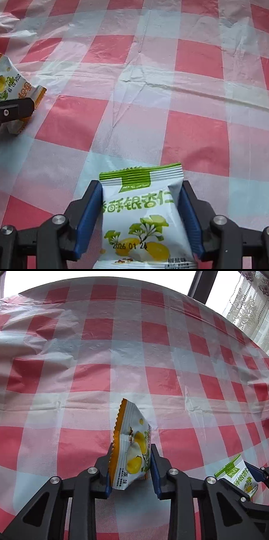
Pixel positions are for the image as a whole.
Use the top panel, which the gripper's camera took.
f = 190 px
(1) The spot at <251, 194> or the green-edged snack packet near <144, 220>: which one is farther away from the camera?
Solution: The spot at <251, 194>.
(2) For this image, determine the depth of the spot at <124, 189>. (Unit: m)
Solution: About 0.113 metres.
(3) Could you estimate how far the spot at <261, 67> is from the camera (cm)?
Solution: About 18.0 centimetres.
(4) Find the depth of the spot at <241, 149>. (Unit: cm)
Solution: About 13.8 centimetres.
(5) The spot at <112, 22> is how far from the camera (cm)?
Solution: About 22.8 centimetres.
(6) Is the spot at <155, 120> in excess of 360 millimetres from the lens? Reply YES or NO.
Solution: NO.
